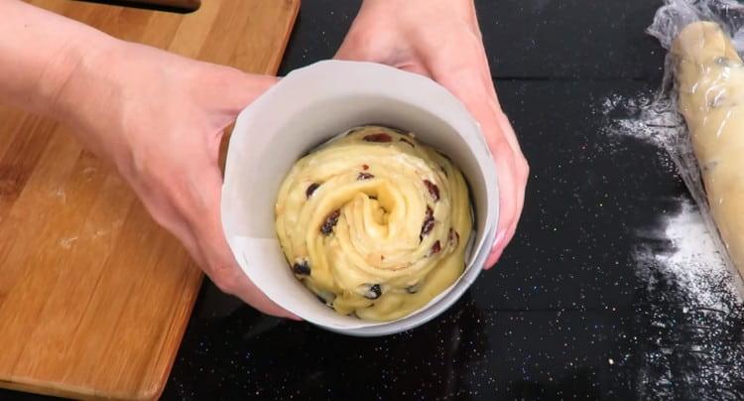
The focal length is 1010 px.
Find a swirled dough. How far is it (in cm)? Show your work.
Location: (375, 223)
Opposite edges: (278, 196), (464, 247)
Size in the image = sqrt((464 - 278)**2 + (247 - 196)**2) = 193 px
Real size ~ 10.5 cm
Depth = focal length * real size / size in the image = 1010 * 10.5 / 193 = 54.9 cm
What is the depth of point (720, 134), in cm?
66.0
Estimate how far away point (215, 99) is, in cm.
55.3
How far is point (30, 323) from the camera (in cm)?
63.0
